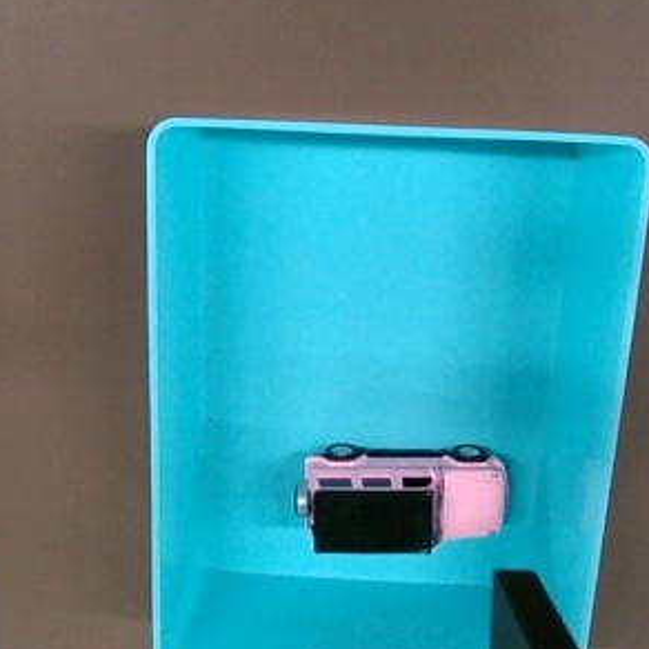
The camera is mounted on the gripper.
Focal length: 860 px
Answer down or up: on screen, which way is the turquoise bin located at x=414, y=287 from the little car? up
Is the little car too wide for the fingers, given they open to 0.11 m? No.
